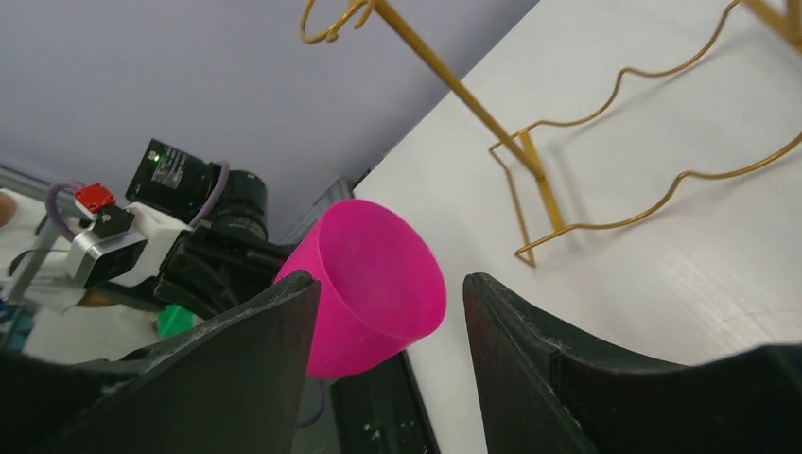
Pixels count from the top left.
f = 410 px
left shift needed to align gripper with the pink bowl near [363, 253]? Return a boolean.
True
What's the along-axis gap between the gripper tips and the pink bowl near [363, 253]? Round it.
Approx. 6 cm
